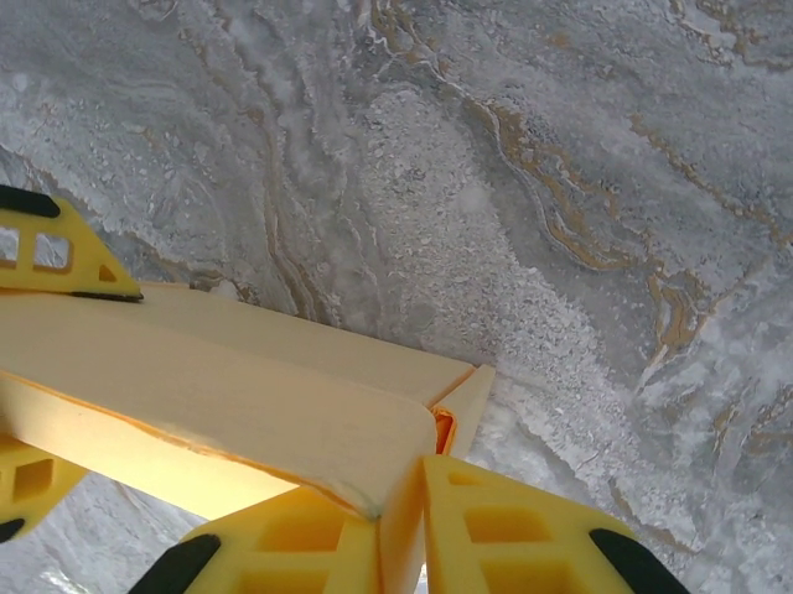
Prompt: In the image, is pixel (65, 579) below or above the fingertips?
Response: Pixel (65, 579) appears below the fingertips in the image.

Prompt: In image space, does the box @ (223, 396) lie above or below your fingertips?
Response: In the shot, the box @ (223, 396) is above the fingertips.

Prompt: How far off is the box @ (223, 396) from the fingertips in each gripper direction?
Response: Shift 3.8 cm left, 1.0 cm up and 1.4 cm forward.

